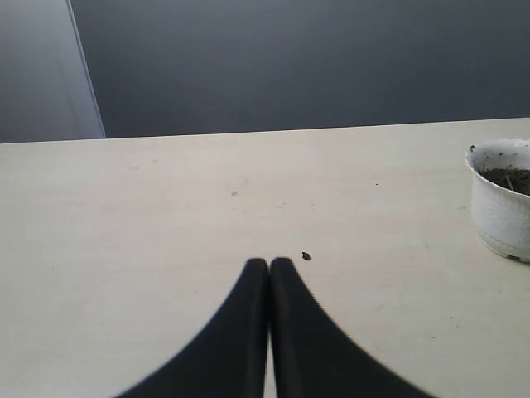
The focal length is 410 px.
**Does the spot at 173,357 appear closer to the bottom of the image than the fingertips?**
yes

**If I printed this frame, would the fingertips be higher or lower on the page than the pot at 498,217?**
lower

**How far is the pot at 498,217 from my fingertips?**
35.9 cm

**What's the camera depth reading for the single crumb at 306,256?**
42.4 cm

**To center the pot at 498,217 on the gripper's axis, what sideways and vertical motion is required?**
right: 22.6 cm; down: 10.1 cm

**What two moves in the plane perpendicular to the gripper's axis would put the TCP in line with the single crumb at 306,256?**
right: 4.3 cm; down: 15.1 cm

